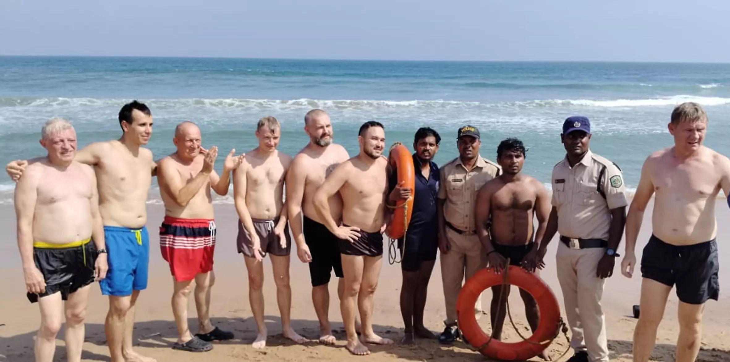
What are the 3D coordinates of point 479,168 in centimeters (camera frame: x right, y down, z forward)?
(97, -11, 554)

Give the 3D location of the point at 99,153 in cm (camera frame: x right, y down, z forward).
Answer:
(-198, -20, 486)

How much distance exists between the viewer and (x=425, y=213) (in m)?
5.62

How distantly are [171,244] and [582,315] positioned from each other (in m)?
3.30

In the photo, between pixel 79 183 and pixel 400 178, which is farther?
pixel 400 178

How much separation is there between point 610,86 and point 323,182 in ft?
115

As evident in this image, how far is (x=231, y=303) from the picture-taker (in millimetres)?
6746

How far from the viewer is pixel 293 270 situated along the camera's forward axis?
7574mm

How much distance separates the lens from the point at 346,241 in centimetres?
531

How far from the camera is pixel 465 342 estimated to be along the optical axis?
575 cm

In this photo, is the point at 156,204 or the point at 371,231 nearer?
the point at 371,231

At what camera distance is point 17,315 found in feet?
20.3

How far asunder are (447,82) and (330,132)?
35266 mm

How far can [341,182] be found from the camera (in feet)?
17.3

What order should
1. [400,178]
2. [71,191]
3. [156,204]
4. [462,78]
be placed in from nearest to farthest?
[71,191]
[400,178]
[156,204]
[462,78]

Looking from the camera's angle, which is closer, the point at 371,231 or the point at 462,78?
the point at 371,231

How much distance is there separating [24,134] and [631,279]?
584 inches

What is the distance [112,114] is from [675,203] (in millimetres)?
18861

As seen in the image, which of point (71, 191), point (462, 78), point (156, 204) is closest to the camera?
point (71, 191)

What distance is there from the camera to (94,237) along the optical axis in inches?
183

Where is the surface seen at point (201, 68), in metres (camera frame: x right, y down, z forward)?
(-14.98, -10.32, 59.75)

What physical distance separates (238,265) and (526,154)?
8.73 metres

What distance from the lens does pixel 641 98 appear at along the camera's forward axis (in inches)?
1216
